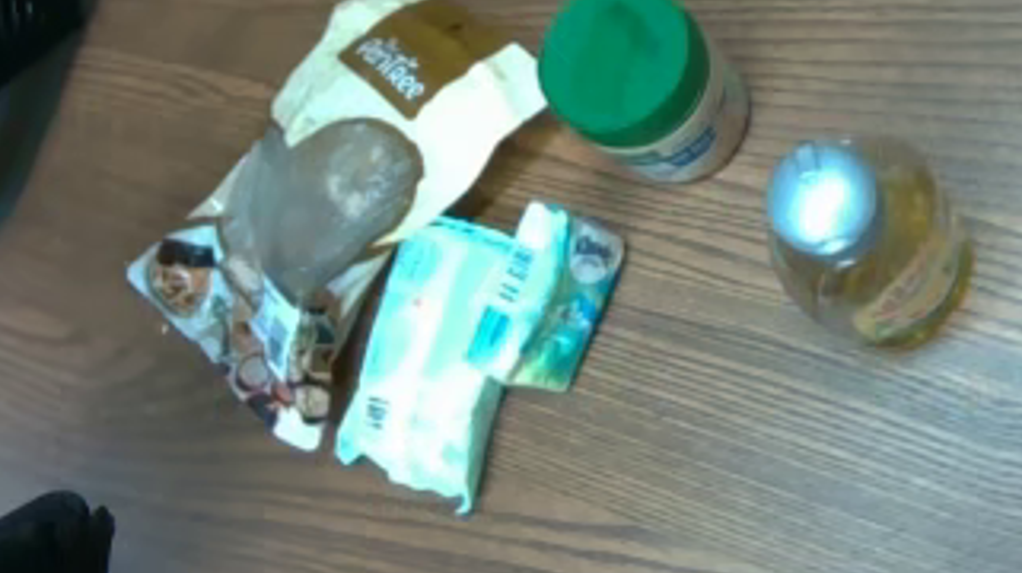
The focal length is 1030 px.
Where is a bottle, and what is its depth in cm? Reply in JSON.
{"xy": [647, 93], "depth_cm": 39.8}
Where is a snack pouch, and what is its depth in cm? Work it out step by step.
Position in the image: (405, 93)
Edge pixels: (217, 366), (468, 14)
Apparent size = sqrt((468 - 217)^2 + (366 - 14)^2) = 432 px
Real size: about 21.8 cm
Distance = focal length * real size / apparent size = 1030 * 21.8 / 432 = 52.0 cm
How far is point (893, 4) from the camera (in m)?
0.462
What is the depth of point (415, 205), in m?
0.485
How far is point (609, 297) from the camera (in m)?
0.475
